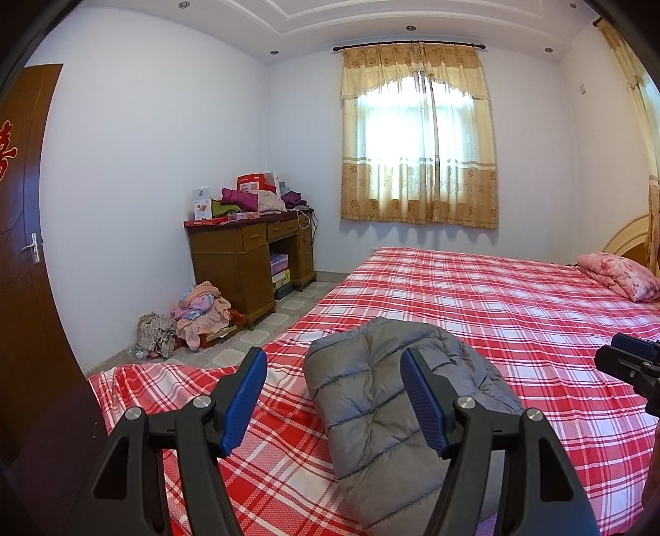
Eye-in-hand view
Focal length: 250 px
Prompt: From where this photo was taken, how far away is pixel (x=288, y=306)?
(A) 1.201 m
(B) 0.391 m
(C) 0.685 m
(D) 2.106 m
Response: D

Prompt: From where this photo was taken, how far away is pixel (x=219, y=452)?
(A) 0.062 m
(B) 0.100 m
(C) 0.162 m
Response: A

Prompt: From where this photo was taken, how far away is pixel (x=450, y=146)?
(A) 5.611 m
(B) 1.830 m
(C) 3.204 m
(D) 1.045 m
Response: B

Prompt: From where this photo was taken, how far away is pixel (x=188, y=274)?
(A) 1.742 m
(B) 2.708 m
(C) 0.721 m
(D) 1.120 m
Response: A

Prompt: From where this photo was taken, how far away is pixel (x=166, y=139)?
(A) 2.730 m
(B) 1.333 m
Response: B

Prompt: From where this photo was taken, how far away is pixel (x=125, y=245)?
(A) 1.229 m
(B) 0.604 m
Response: A

